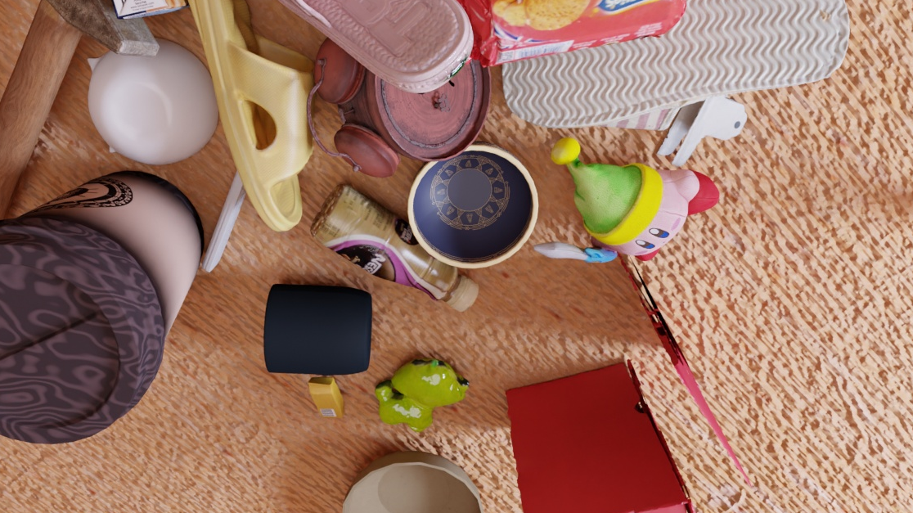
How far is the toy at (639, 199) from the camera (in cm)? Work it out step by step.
Endpoints: (536, 250), (719, 192)
True span ≈ 16.6 cm
Span in pixels = √((719 - 536)² + (250 - 192)²) = 192 px
Focal length ≈ 750 px
Depth = focal length × true span / span in pixels = 750 × 16.6 / 192 = 64.8 cm
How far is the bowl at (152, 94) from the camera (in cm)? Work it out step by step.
Endpoints: (87, 102), (216, 102)
True span ≈ 11.3 cm
Span in pixels = 216 - 87 = 129 px
Depth = focal length × true span / span in pixels = 750 × 11.3 / 129 = 65.7 cm
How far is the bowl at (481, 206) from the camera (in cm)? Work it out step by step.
Endpoints: (407, 208), (538, 208)
True span ≈ 11.8 cm
Span in pixels = 538 - 407 = 131 px
Depth = focal length × true span / span in pixels = 750 × 11.8 / 131 = 67.6 cm
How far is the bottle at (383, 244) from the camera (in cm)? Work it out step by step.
Endpoints: (322, 206), (474, 303)
True span ≈ 16.7 cm
Span in pixels = √((474 - 322)² + (303 - 206)²) = 180 px
Depth = focal length × true span / span in pixels = 750 × 16.7 / 180 = 69.6 cm
